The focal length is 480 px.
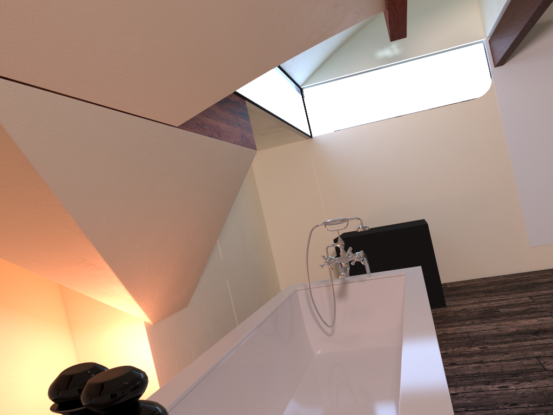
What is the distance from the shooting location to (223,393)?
1.58 metres

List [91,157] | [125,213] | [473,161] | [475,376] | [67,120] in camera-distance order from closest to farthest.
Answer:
[67,120] < [91,157] < [125,213] < [475,376] < [473,161]

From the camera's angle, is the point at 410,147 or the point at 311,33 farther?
the point at 410,147

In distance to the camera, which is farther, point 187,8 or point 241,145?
point 241,145

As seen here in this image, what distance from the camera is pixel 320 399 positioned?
80.8 inches

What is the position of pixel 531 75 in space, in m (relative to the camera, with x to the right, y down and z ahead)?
(2.67, -1.58, 5.00)

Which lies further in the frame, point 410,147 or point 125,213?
point 410,147

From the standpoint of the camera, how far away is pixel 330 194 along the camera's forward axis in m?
5.61

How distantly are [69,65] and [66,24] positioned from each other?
148 mm

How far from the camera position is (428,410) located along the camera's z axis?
0.96 meters

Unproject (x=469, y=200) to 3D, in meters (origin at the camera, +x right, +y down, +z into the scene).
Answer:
(2.11, -0.29, 5.22)

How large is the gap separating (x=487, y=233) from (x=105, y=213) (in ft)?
14.6

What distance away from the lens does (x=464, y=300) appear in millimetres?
4420

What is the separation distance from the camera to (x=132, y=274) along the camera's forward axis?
2.42 m

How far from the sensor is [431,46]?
526cm

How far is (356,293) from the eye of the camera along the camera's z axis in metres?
2.69

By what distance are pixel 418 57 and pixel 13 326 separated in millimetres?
4706

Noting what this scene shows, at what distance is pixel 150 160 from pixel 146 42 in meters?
0.64

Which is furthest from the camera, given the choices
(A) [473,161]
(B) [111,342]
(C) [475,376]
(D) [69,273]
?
(A) [473,161]

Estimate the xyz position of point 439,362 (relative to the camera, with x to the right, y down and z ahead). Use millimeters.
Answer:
(408, 340, 1199)

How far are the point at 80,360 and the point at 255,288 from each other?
218 cm

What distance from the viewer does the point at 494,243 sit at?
5.20m

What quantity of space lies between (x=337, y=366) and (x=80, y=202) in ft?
4.79
